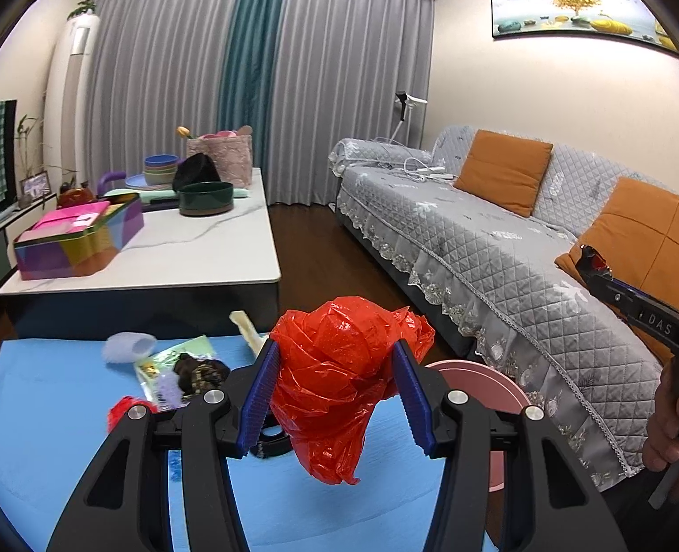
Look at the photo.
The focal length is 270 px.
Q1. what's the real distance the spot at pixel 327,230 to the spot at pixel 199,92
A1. Around 1.4 m.

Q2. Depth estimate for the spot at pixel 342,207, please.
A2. The spot at pixel 342,207 sits about 1.6 m away.

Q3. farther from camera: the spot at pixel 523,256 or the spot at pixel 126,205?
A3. the spot at pixel 523,256

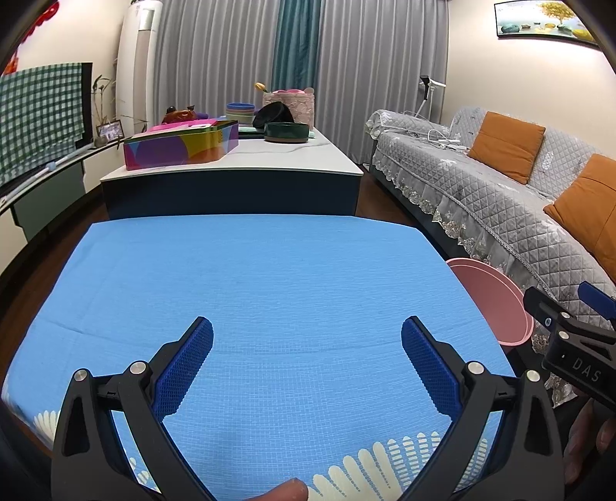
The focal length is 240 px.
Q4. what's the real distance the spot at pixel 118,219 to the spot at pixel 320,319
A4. Around 0.5 m.

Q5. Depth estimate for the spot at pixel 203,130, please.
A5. The spot at pixel 203,130 sits about 0.4 m away.

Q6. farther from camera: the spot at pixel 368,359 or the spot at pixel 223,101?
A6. the spot at pixel 223,101

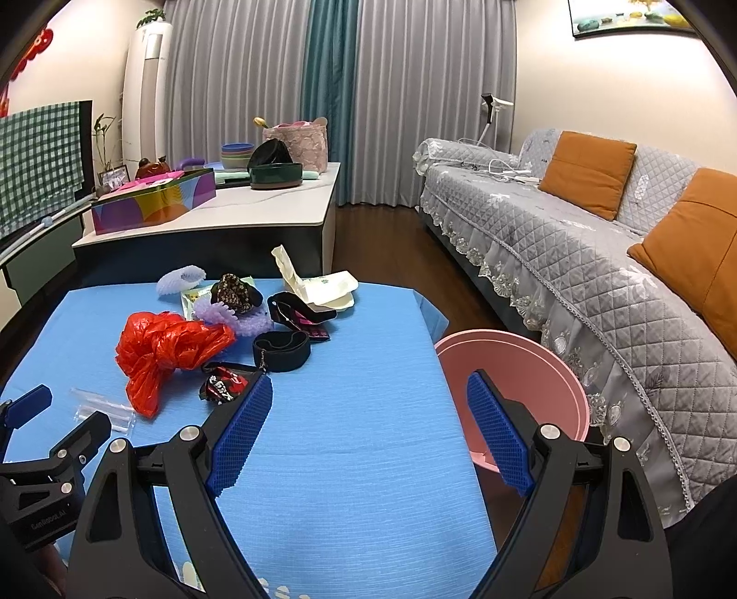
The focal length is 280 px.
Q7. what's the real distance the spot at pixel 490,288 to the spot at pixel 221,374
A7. Around 0.8 m.

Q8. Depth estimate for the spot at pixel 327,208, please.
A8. The spot at pixel 327,208 sits about 0.5 m away.

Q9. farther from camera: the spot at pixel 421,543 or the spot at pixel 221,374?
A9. the spot at pixel 221,374

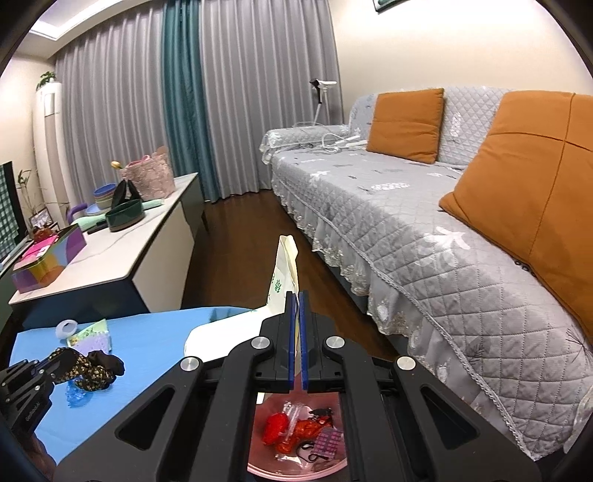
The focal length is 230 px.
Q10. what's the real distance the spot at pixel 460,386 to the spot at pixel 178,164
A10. Around 2.3 m.

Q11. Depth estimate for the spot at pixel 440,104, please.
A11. The spot at pixel 440,104 sits about 0.8 m away.

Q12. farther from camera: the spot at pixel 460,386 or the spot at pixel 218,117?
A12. the spot at pixel 218,117

